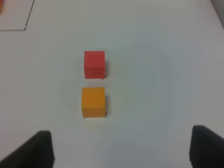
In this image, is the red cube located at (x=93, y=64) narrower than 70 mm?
yep
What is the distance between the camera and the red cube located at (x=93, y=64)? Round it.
The camera is 16 in from the red cube located at (x=93, y=64).
